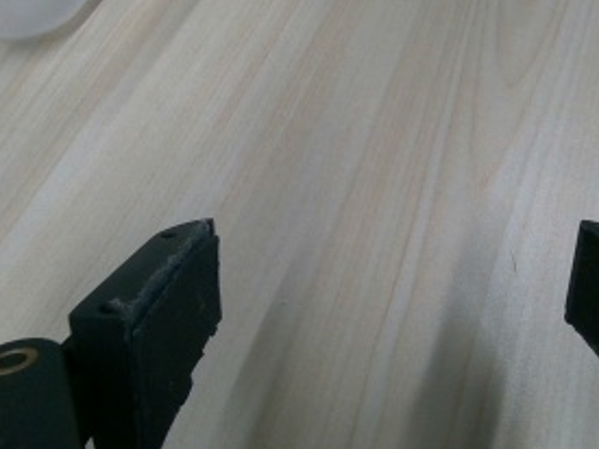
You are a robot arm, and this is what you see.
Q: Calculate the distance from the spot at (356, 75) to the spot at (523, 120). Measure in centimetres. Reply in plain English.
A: I get 5.7 centimetres.
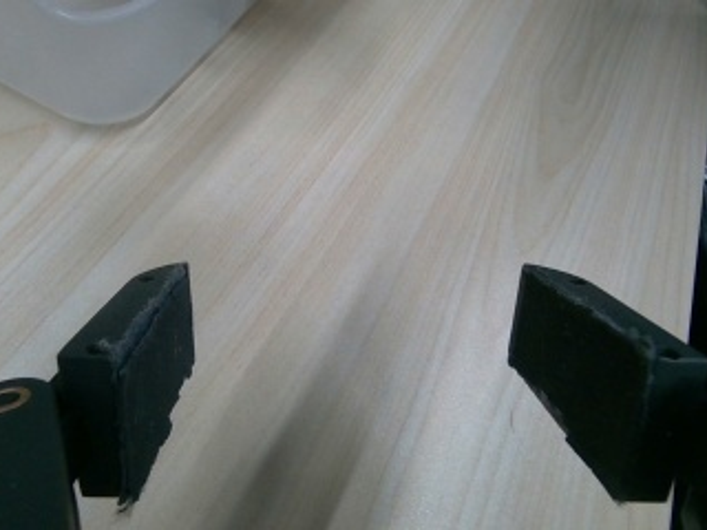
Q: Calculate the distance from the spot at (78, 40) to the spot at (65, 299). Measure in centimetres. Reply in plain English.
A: I get 10.6 centimetres.
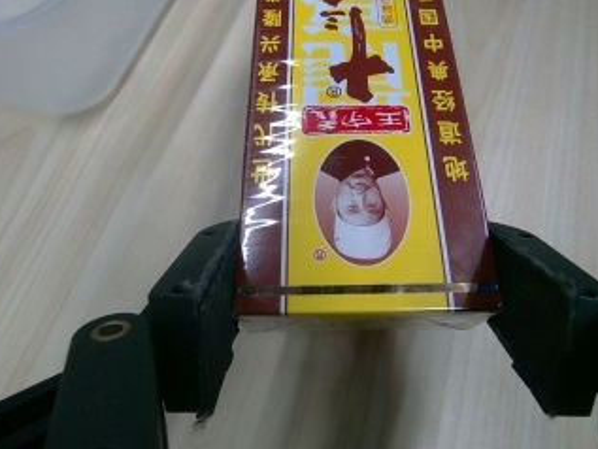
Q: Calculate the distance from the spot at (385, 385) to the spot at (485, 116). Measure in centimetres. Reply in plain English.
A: I get 11.7 centimetres.
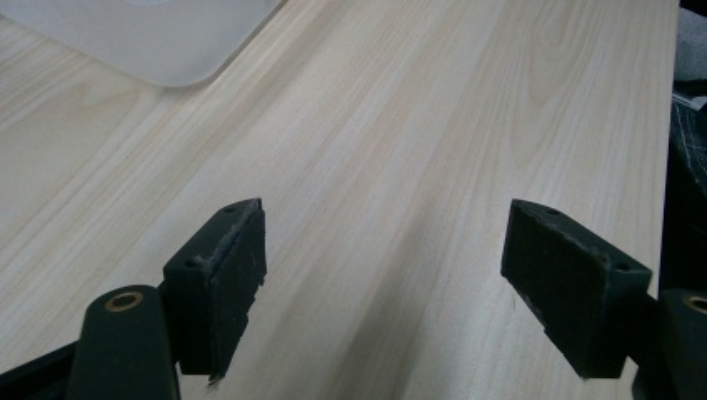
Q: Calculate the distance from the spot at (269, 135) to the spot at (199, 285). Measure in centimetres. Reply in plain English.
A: I get 10.6 centimetres.
